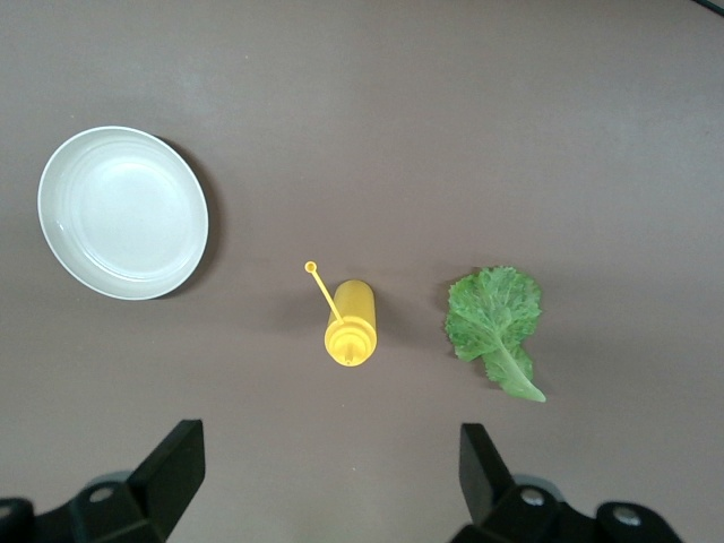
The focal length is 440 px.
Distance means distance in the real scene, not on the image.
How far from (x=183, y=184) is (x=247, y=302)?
0.157 m

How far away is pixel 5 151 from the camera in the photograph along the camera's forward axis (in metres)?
0.510

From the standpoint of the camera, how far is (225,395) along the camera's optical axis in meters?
0.573

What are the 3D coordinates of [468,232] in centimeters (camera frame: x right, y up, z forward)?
(12.1, 4.8, 51.1)

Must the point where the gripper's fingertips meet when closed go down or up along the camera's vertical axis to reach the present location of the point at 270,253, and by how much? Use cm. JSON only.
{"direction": "up", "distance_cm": 8.3}

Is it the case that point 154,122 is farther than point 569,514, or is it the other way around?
point 154,122

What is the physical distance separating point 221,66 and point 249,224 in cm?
17.6

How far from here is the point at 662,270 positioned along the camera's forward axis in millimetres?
512

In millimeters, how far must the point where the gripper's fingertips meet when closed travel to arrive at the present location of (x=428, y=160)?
388

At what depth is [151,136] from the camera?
47.5cm

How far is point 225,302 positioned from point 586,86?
0.482 meters

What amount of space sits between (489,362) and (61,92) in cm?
58.5

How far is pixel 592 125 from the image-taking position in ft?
1.568

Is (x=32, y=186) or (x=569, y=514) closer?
(x=569, y=514)

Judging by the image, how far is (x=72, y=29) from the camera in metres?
0.476

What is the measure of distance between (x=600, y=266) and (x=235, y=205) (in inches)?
17.14

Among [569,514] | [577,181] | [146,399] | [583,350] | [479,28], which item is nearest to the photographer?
[569,514]

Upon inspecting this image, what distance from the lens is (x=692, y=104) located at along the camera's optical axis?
18.46 inches

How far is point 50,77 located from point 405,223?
1.424ft

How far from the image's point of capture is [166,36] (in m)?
0.474

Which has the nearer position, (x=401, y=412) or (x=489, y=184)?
(x=489, y=184)

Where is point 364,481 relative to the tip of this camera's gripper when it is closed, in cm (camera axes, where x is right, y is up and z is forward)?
(1.1, -22.5, 43.2)

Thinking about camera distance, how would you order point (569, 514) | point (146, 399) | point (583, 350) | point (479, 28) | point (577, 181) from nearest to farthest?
point (569, 514) < point (479, 28) < point (577, 181) < point (583, 350) < point (146, 399)

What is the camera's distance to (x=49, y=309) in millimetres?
554

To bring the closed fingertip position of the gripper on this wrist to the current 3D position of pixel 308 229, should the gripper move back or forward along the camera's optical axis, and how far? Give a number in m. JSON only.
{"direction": "forward", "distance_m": 0.354}

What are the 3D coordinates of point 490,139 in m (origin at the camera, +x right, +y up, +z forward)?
(0.140, 0.149, 0.486)

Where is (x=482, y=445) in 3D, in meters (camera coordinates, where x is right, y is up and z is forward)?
(0.035, -0.051, 0.129)
